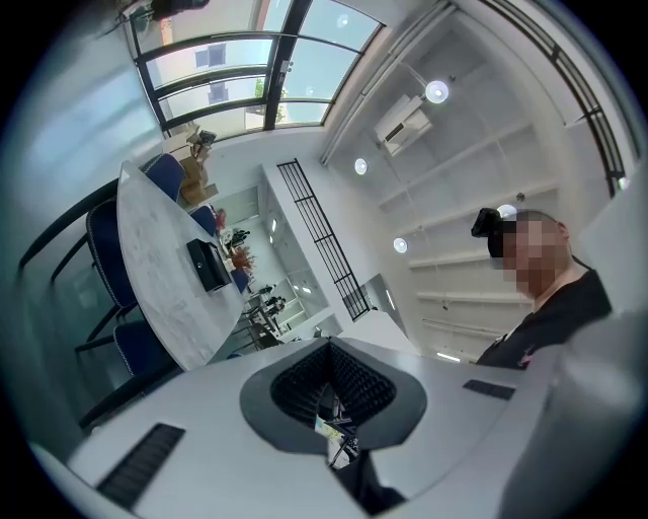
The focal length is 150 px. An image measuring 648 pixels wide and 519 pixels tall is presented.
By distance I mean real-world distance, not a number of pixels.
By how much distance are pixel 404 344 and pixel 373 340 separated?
2.702 feet

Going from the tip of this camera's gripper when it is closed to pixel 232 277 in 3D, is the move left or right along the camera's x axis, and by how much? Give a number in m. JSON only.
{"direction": "left", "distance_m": 0.874}

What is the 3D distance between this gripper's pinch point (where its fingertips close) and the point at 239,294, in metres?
1.37

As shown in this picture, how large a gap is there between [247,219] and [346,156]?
494.0 centimetres

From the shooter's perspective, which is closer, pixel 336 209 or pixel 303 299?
pixel 336 209

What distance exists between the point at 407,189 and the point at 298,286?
541.9 cm

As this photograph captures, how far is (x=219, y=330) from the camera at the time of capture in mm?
500

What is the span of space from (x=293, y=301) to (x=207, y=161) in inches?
214.00

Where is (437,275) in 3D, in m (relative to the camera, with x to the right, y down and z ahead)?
(4.142, 0.495, 4.954)

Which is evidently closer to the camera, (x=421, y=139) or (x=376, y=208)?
(x=421, y=139)

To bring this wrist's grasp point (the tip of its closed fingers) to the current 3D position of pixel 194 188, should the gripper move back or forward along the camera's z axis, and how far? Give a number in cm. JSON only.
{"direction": "forward", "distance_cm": 250.7}

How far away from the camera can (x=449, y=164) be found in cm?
307.2

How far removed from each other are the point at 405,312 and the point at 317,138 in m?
7.29

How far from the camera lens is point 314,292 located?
5.26m

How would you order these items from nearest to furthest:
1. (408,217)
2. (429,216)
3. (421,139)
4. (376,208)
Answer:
(421,139), (429,216), (408,217), (376,208)

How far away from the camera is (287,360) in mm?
73

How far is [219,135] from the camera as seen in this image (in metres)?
2.74

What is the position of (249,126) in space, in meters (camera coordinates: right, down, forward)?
(-2.002, -3.562, 2.999)

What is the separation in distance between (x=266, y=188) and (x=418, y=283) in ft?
23.35

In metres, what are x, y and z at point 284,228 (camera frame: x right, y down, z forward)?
(-1.469, -1.166, 5.208)

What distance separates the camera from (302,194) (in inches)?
192.79

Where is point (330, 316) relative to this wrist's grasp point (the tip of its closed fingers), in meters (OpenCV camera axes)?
(0.142, 1.748, 4.757)

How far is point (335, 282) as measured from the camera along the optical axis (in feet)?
16.61

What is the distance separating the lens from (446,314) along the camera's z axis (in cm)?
508.0

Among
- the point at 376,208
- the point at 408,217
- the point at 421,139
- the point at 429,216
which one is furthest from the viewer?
the point at 376,208

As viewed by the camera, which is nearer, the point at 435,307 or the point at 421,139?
the point at 421,139

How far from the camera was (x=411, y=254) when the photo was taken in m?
5.59
